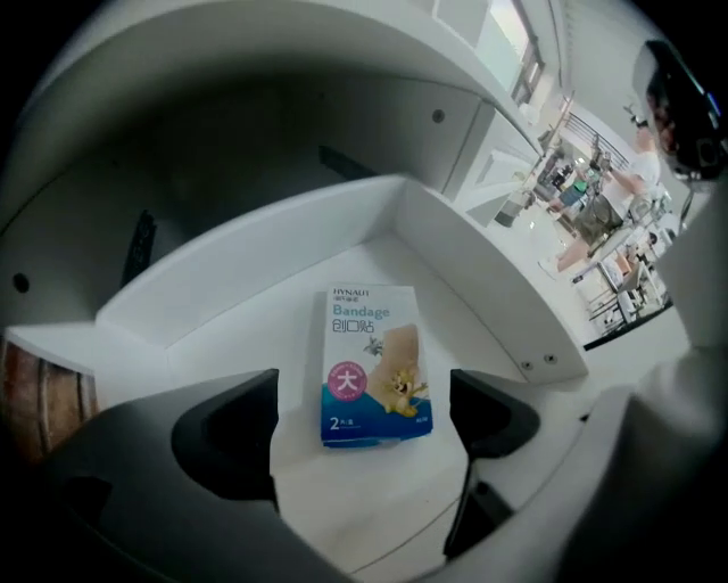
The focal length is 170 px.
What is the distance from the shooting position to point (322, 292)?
20.3 centimetres

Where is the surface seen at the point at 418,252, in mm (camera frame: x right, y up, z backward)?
(77, 57, -248)

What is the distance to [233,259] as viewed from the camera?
0.483 ft

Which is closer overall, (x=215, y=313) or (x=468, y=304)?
(x=215, y=313)

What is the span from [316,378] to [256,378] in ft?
0.289

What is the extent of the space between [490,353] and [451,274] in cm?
11.6

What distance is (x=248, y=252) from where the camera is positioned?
0.505 feet

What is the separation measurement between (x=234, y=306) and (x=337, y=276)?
0.443ft

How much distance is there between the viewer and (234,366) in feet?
0.484

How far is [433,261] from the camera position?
233 mm

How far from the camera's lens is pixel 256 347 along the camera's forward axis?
160mm

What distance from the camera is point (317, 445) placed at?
121 mm

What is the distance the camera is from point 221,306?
0.552ft

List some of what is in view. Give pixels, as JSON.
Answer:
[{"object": "bandage box", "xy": [372, 361]}]

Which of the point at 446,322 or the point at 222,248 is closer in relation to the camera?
the point at 222,248

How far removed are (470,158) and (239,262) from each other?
274 millimetres

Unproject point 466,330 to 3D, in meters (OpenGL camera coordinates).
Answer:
(0.127, -0.052, -0.196)
